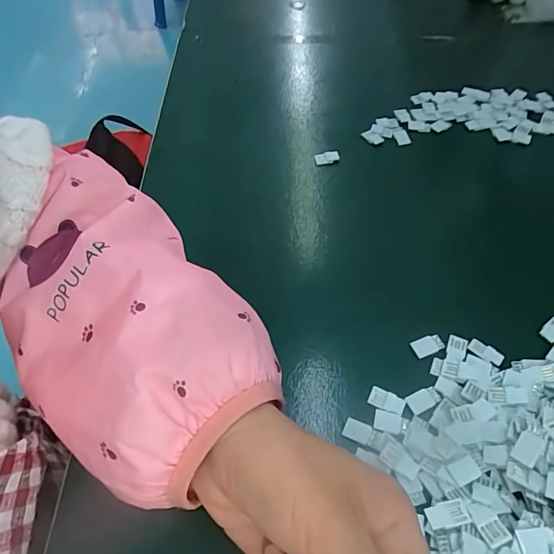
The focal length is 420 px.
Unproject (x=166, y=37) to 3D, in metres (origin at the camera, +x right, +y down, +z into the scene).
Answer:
(-0.556, -1.205, 2.117)

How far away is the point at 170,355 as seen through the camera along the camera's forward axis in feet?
0.59

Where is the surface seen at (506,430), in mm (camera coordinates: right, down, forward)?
(125, 84, 229)

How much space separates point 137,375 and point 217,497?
65mm

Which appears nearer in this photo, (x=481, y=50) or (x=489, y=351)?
(x=489, y=351)

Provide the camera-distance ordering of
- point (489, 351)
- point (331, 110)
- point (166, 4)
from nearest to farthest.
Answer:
point (489, 351), point (331, 110), point (166, 4)

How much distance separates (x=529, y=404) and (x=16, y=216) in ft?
1.00

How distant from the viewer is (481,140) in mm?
401

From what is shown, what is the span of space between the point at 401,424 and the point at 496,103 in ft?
1.12

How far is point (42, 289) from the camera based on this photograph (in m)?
0.22

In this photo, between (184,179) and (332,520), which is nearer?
(332,520)

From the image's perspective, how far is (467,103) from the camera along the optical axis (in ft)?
1.38

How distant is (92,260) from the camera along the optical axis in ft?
0.70

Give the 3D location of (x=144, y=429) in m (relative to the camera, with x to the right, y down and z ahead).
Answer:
(-0.055, 0.063, 0.174)

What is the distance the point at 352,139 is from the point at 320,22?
0.26 meters

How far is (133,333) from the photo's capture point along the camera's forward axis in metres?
0.19

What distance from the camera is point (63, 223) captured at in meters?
0.24

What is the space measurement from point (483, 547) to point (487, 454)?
46mm

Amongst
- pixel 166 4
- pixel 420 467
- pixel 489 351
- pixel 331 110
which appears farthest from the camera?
pixel 166 4

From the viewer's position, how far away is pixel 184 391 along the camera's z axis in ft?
0.57

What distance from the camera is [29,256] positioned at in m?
0.23

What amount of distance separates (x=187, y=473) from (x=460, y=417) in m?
0.15

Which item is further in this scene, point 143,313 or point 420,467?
point 420,467
